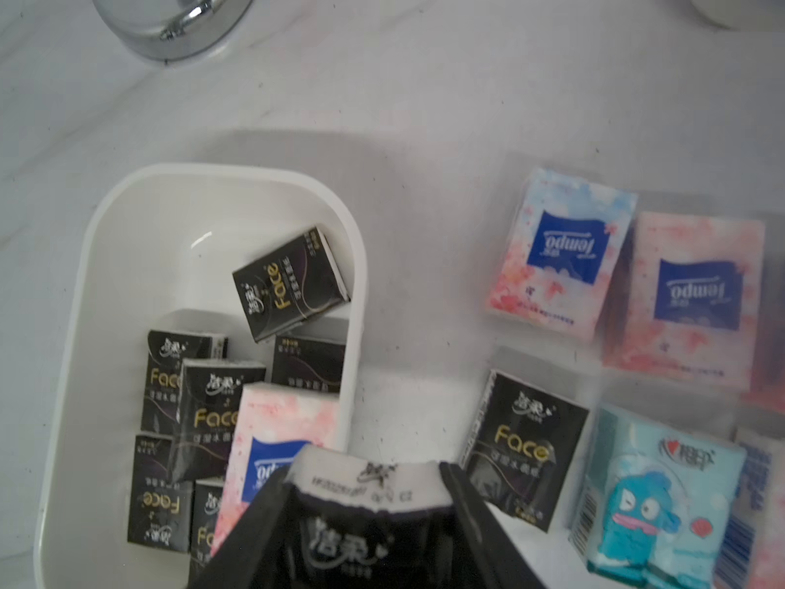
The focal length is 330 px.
Swiping the laid-out packs located at (682, 300) toward the gripper: left or right, from the camera's view? -> Left
Which direction, left or right, would the laid-out packs located at (682, 300) need to go to end up on the other side of the black pack located at (370, 535) as seen by the camera? -> Left
